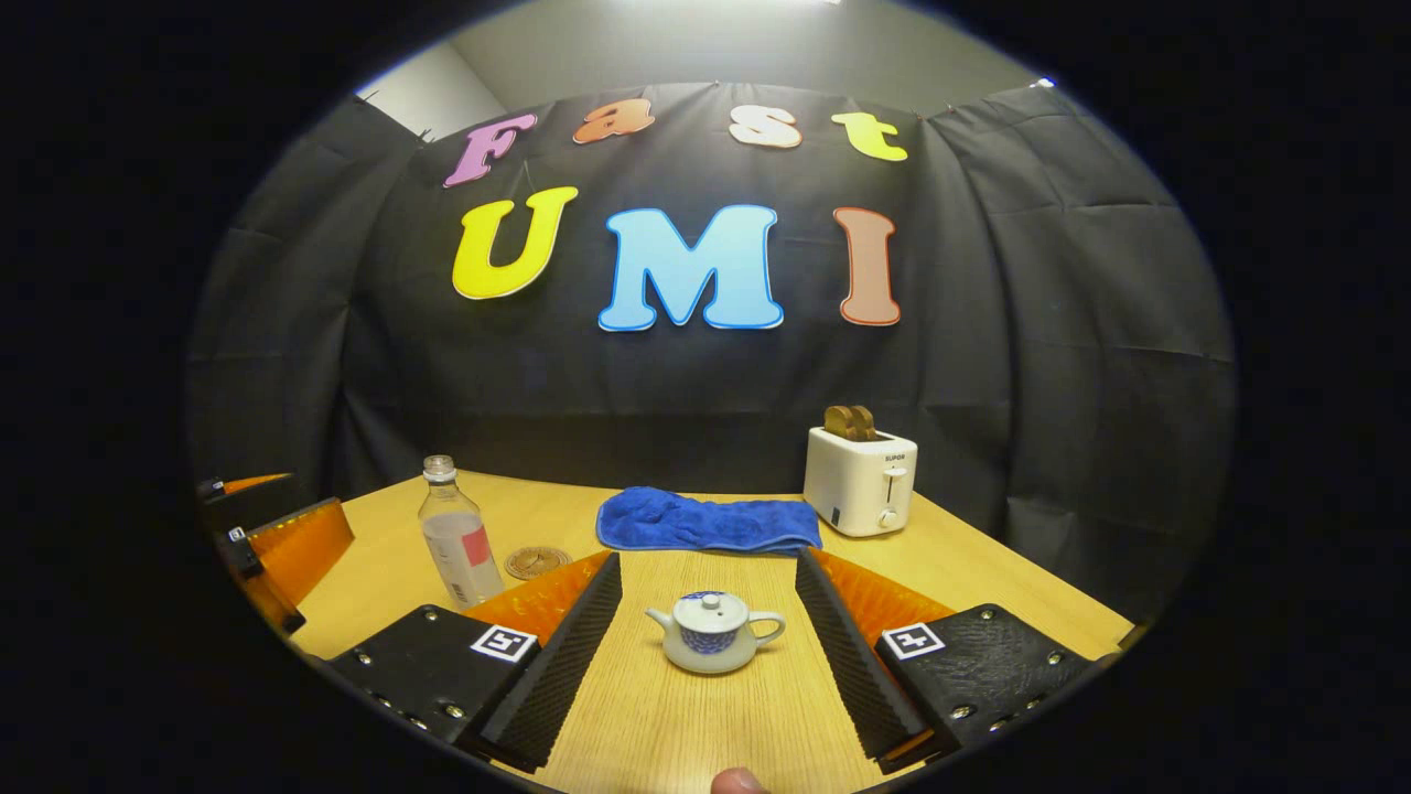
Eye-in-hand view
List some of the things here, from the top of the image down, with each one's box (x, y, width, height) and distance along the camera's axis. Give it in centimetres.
- yellow letter U: [452, 186, 127, 114], 62.3 cm
- blue letter M: [599, 205, 185, 126], 64.9 cm
- brown letter I: [833, 207, 68, 118], 66.5 cm
- white toaster: [804, 427, 113, 110], 47.1 cm
- plastic bottle: [418, 455, 86, 155], 21.4 cm
- blue towel: [596, 486, 225, 69], 52.3 cm
- round wooden coaster: [505, 547, 66, 33], 37.9 cm
- white and blue teapot: [646, 591, 140, 83], 20.6 cm

